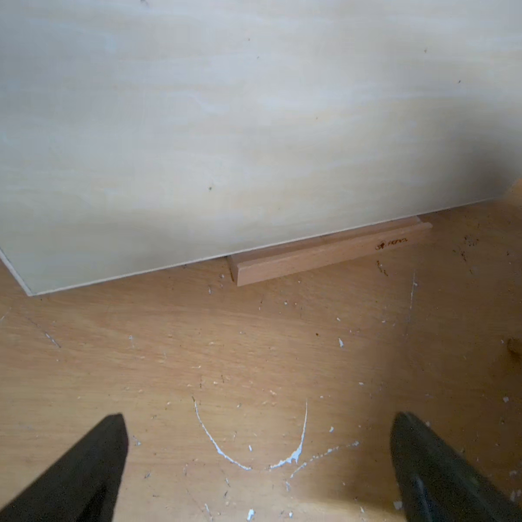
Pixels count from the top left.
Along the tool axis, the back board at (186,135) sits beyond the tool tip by 103 mm.
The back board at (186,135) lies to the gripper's left.
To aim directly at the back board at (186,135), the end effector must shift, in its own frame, up.
